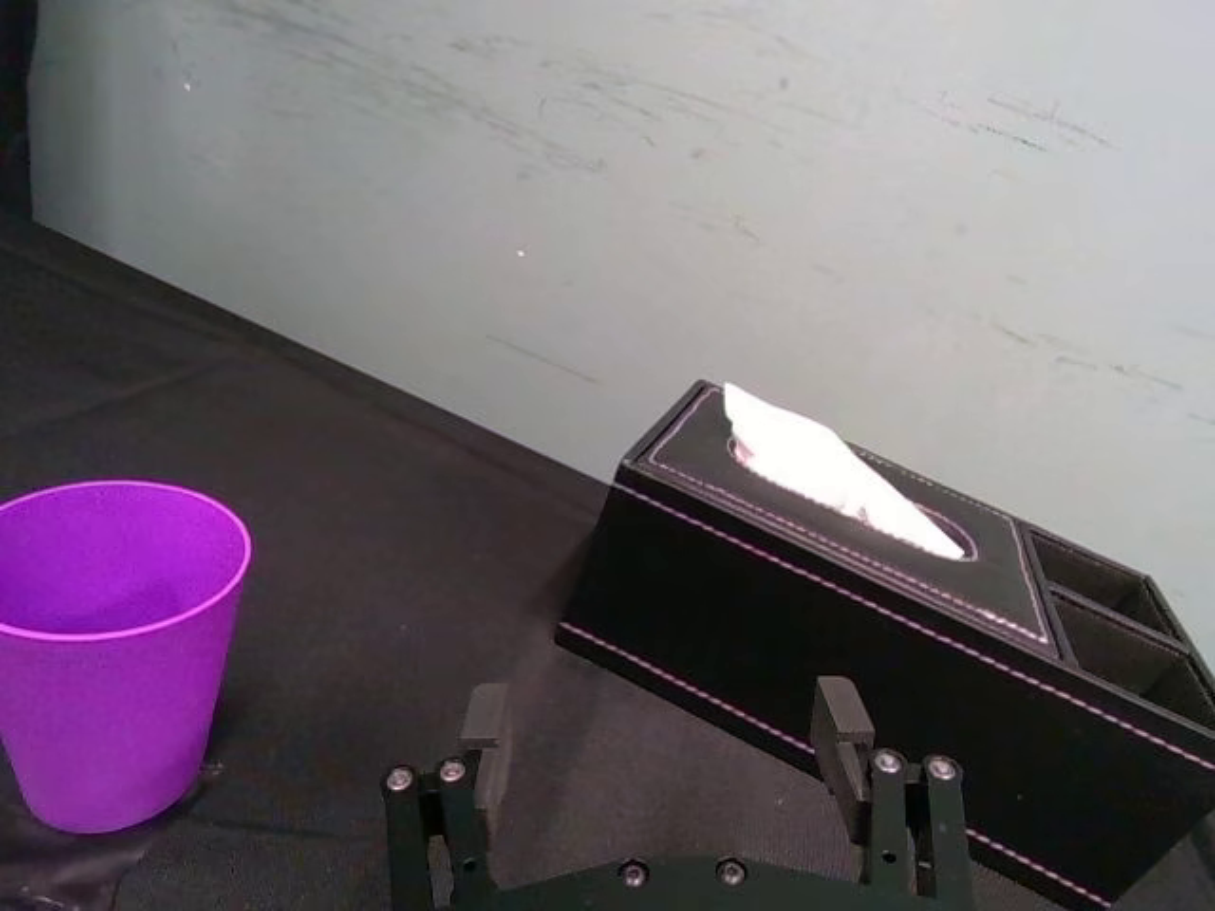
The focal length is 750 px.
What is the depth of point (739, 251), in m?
0.627
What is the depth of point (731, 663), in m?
0.299
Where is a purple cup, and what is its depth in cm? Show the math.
Position in the image: (120, 570)
Edges: (126, 481), (126, 826)
Size in pixels = 826 − 481 = 345 px
True size ≈ 9.5 cm
Depth = focal length × true size ÷ size in pixels = 750 × 9.5 ÷ 345 = 20.7 cm
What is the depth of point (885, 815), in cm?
14.3
